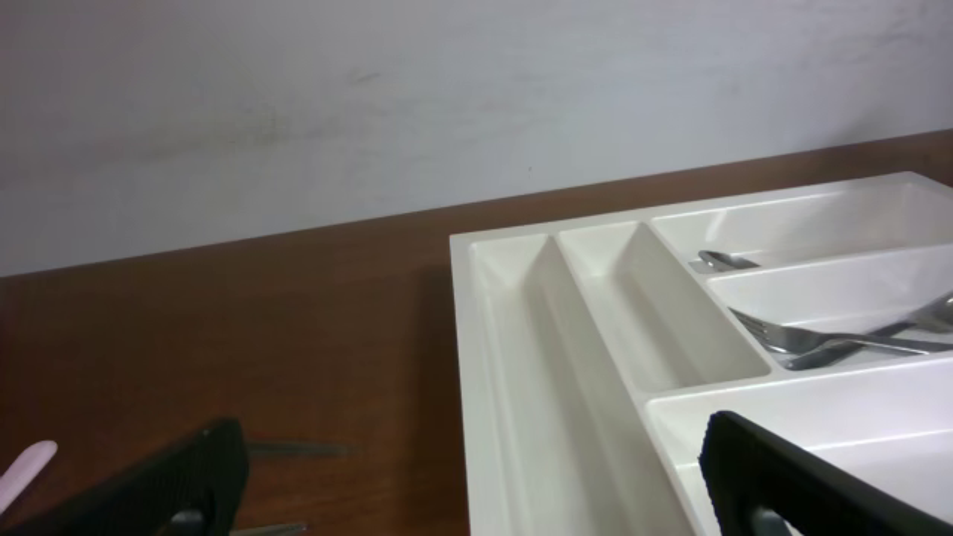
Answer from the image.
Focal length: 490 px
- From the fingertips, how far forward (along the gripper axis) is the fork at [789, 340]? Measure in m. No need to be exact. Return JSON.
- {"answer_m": 0.21}
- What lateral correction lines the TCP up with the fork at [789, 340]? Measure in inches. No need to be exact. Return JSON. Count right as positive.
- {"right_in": 9}
